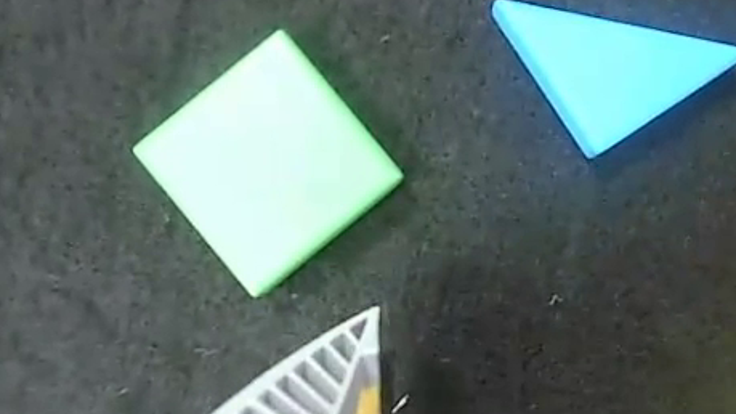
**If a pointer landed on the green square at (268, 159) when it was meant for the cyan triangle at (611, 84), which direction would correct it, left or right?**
right

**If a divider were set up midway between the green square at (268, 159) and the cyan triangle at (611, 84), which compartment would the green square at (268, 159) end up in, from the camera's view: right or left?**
left

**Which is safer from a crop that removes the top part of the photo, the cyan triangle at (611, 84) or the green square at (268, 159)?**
the green square

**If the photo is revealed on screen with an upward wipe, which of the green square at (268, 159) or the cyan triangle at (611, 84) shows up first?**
the green square

